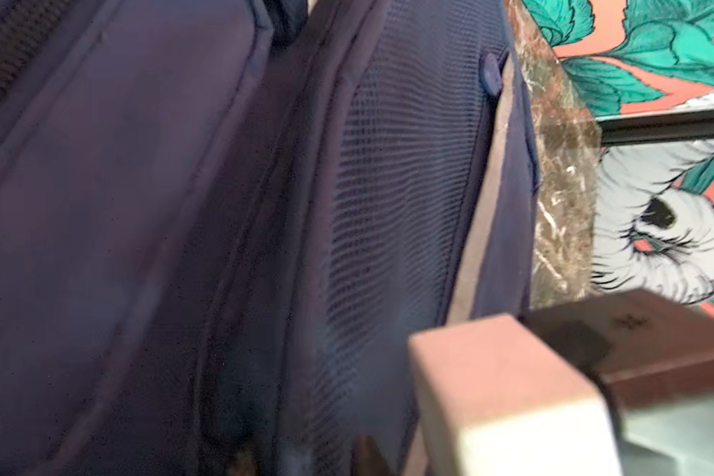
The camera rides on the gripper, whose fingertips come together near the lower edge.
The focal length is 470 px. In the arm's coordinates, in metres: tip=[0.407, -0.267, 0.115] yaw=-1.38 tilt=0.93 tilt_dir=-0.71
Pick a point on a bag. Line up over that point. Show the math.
Bag: at (8, 221)
Where the gripper would land: (299, 465)
Gap right in the picture ≈ -0.048 m
Gap up in the picture ≈ 0.046 m
Picture right, in the arm's axes = (cos(yaw), sin(yaw)) = (cos(-1.38), sin(-1.38)) = (0.190, -0.982)
Picture up, in the arm's axes = (-sin(yaw), cos(yaw)) = (0.982, 0.190)
Move = gap right × picture right + gap up × picture up = -0.048 × (0.190, -0.982) + 0.046 × (0.982, 0.190) = (0.036, 0.056) m
New position = tip + move = (0.407, -0.267) + (0.036, 0.056) = (0.443, -0.211) m
Length of the move = √(0.036² + 0.056²) = 0.067 m
Lined up to begin with (within 0.02 m)? 0.067 ≥ 0.02, so no
